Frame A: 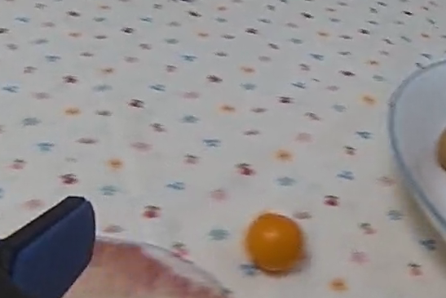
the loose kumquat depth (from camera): 24.7 cm
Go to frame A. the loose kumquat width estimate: 2.5 cm
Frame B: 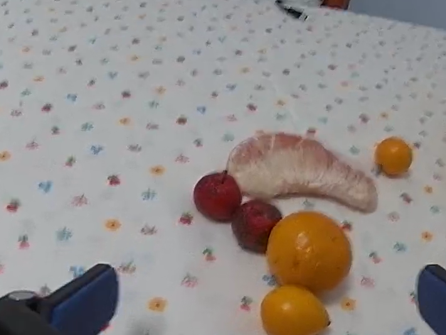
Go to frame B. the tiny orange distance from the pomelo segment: 7.1 cm
